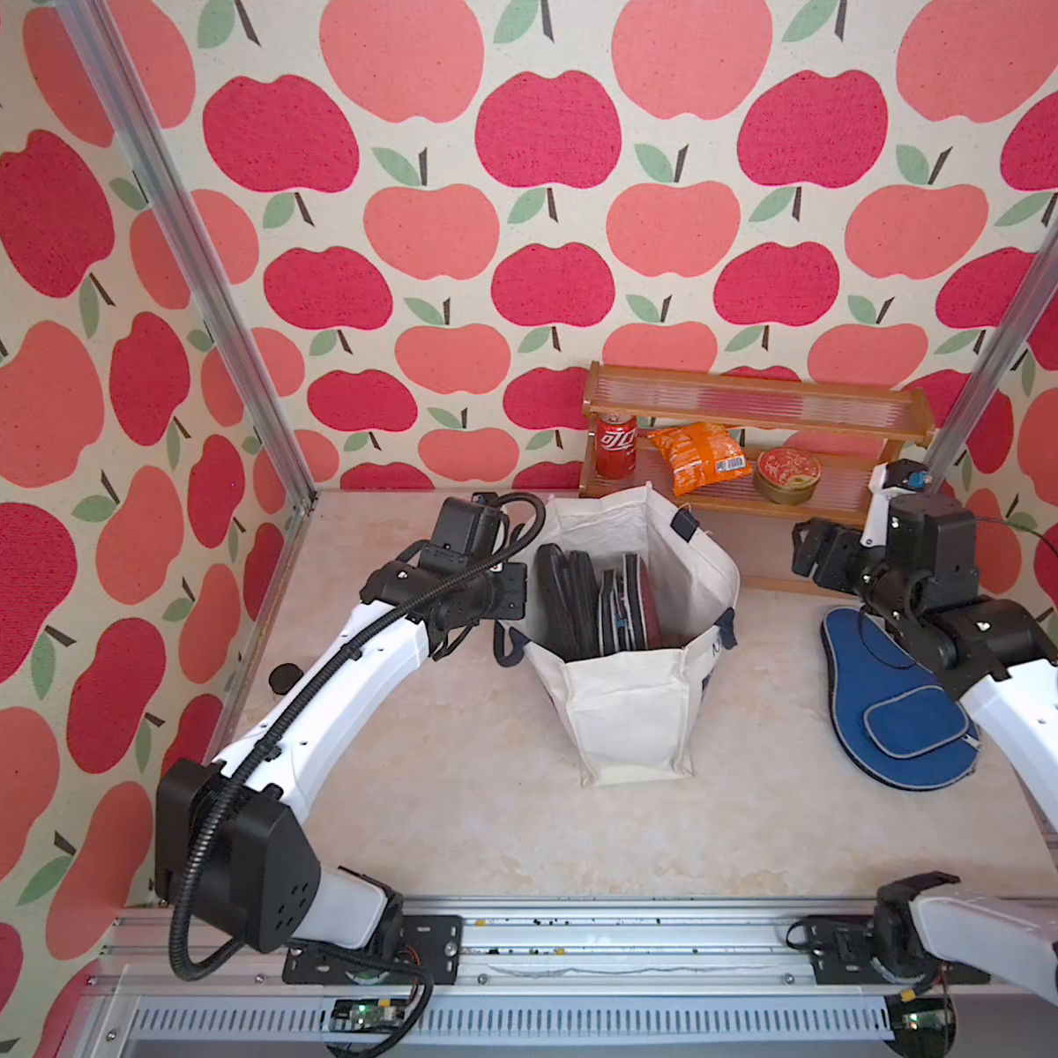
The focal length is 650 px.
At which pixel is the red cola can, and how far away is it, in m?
(616, 433), 0.964 m
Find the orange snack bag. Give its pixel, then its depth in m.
(704, 455), 1.013 m
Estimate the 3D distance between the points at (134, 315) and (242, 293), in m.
0.190
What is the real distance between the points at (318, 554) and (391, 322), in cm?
42.2
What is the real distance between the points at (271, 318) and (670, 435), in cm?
64.8
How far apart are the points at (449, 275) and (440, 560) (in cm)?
53.9
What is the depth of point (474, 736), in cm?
93.3
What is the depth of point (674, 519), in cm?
86.1
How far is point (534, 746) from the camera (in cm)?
92.5
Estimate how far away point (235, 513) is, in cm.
104.1
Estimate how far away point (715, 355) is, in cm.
106.4
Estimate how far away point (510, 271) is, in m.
0.956
